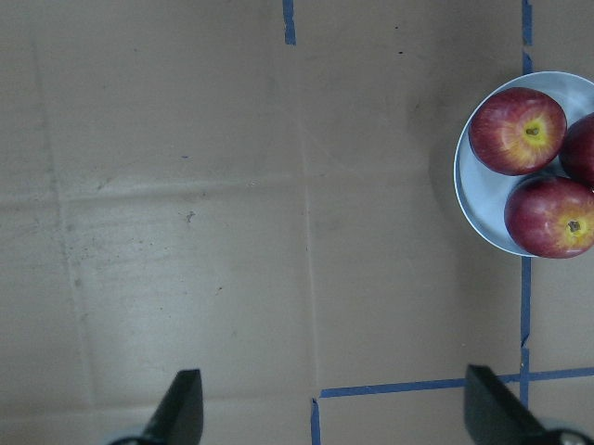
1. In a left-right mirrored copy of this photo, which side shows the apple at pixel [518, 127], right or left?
left
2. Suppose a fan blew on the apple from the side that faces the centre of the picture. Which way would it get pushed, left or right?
right
